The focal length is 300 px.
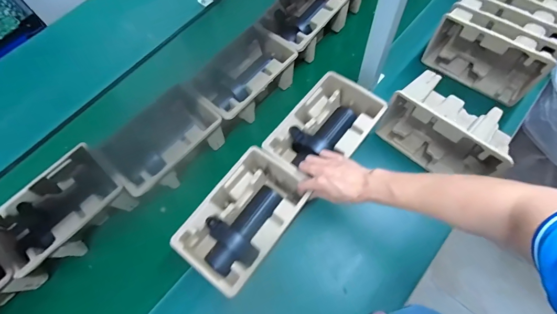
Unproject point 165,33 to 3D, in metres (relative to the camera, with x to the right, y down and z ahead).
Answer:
(-0.341, -0.375, 0.912)

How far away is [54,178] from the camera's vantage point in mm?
600

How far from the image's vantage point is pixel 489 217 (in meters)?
0.325

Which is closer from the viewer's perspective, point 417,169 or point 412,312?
point 412,312

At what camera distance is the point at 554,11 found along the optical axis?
2.023 feet

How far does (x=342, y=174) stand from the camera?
48.3 cm

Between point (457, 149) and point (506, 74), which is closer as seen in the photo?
point (457, 149)

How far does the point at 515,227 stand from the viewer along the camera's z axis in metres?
0.302

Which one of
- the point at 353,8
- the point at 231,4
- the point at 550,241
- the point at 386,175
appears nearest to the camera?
the point at 550,241

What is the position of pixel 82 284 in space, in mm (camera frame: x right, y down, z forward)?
(-441, 287, 674)

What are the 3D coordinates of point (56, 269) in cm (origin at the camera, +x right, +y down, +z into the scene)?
(-45.7, 23.1, 61.9)

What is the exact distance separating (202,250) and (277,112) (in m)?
0.384

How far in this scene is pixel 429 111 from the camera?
53.8 centimetres

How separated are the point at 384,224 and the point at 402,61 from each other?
42.3cm

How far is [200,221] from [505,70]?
72.6 centimetres

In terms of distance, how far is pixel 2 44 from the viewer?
3.290 feet

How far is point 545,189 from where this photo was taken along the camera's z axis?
29.1 cm

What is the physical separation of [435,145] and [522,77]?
0.272m

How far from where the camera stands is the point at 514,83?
0.674 meters

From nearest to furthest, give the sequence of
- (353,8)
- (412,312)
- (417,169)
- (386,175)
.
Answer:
1. (386,175)
2. (412,312)
3. (417,169)
4. (353,8)

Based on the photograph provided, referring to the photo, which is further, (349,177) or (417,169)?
(417,169)

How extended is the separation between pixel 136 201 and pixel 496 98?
0.843 metres

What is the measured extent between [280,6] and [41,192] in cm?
65.0
